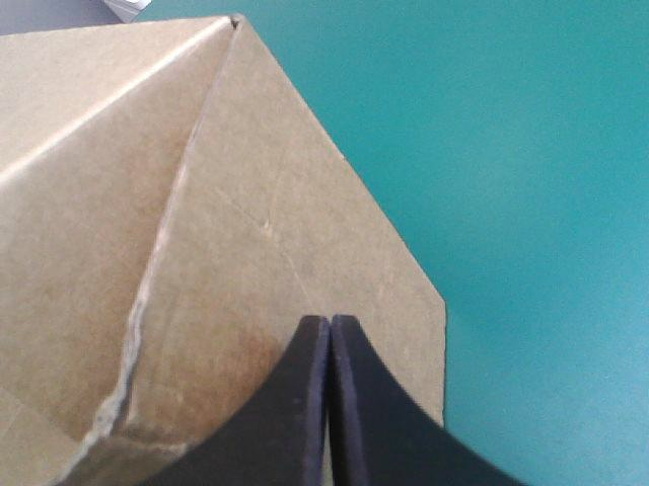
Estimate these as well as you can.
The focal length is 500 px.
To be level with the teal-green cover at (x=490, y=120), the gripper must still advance 19 cm.
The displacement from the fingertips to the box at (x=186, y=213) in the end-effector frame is 3 cm to the left, 4 cm up and 1 cm back.
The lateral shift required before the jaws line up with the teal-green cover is 10 cm to the right.
